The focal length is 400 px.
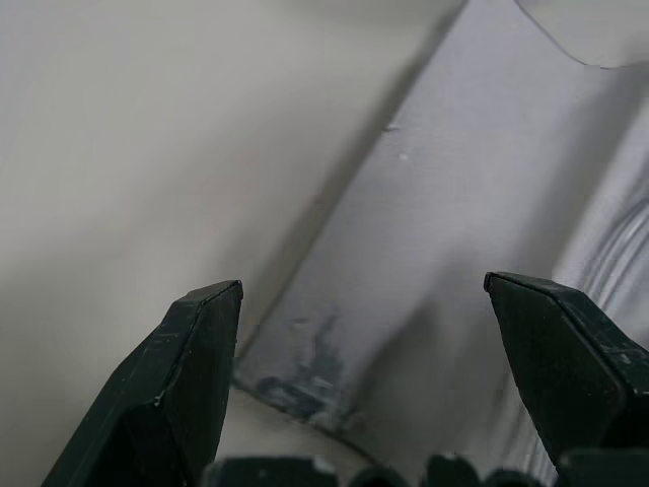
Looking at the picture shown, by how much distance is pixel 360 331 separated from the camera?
11.5 centimetres

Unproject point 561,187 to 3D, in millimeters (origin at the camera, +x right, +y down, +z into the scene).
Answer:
(75, -18, 125)

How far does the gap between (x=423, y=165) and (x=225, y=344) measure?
84 millimetres

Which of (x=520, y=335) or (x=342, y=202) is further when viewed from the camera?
(x=342, y=202)

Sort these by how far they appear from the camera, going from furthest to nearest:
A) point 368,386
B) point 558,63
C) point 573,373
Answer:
point 558,63, point 368,386, point 573,373

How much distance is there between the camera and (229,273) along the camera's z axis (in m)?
0.139

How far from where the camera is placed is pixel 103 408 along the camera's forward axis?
5.8 cm

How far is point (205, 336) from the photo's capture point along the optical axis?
0.074 meters

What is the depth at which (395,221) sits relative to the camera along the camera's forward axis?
12.6 cm

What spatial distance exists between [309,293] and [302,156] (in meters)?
0.058

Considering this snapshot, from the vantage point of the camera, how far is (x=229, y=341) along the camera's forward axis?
0.090 m

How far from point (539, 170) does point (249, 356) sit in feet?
0.351

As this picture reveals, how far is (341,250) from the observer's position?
0.119 meters

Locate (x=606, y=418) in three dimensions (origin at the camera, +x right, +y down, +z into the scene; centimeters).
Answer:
(4.4, 2.7, 6.1)

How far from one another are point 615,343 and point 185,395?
0.233 ft

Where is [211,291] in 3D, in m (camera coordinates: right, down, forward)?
(-0.025, 0.010, 0.090)

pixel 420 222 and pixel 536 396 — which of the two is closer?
pixel 536 396

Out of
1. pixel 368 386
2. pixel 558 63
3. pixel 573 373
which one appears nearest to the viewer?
pixel 573 373

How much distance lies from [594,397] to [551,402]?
0.043ft

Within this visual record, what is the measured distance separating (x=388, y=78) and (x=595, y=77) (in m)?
0.070

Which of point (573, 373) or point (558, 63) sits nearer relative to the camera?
point (573, 373)

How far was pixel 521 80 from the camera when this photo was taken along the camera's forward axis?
0.139m

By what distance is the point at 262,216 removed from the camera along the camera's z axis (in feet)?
0.471
